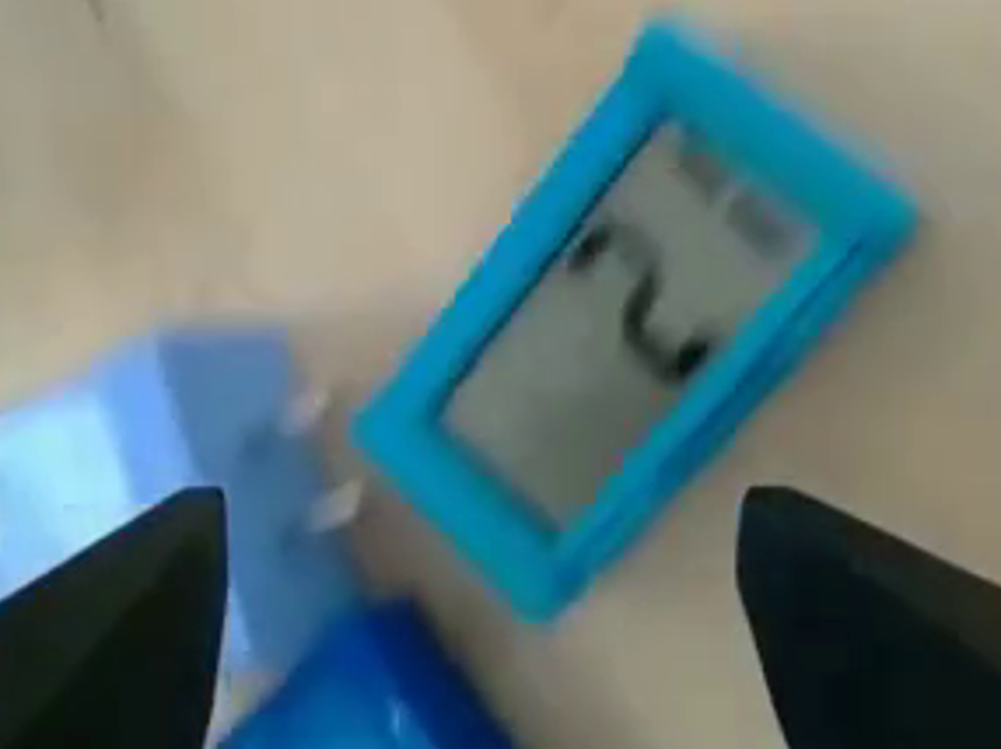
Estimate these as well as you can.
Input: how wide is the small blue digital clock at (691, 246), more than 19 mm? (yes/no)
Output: Yes.
